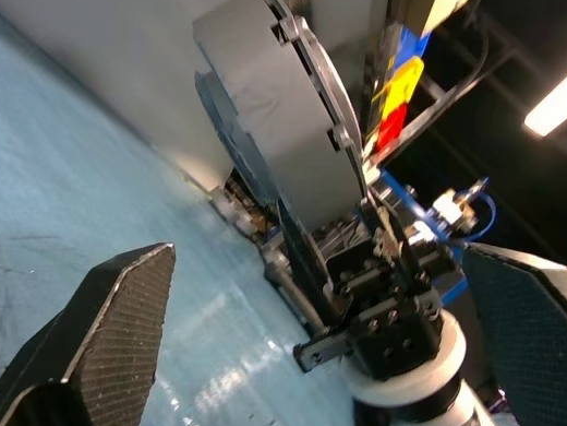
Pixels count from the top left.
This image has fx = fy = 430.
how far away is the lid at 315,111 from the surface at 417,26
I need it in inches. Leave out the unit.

23.0

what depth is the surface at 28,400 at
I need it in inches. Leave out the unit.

2.2

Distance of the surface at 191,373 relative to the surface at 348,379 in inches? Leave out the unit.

4.3

